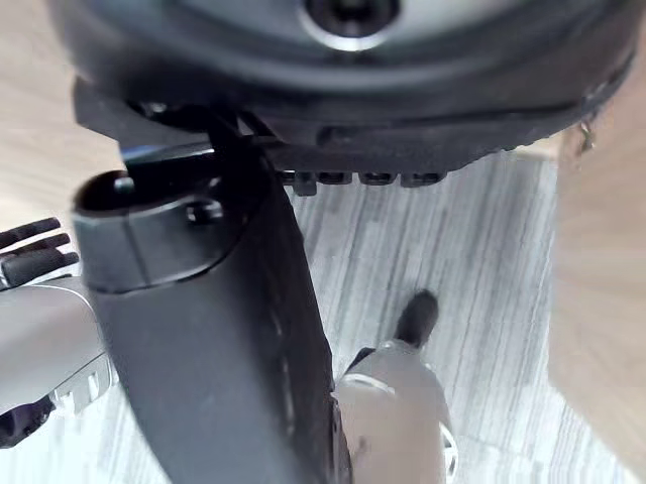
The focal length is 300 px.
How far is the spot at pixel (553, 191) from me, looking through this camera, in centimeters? 57.3 centimeters
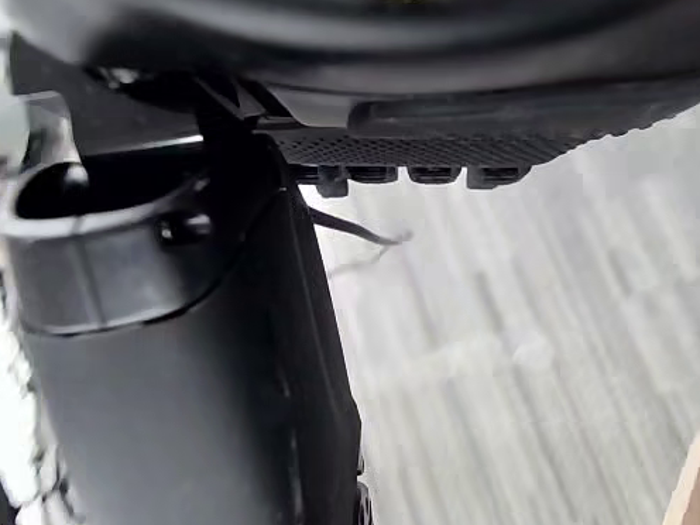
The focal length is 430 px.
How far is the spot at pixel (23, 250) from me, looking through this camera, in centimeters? 4.9 centimeters
